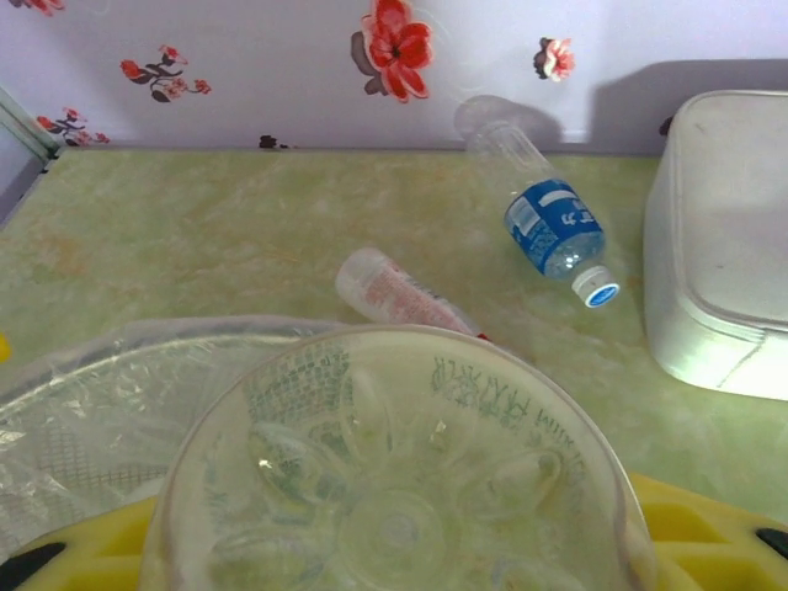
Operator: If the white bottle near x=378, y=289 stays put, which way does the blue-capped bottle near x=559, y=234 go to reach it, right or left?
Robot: left
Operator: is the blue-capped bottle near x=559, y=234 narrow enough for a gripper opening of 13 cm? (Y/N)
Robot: Y
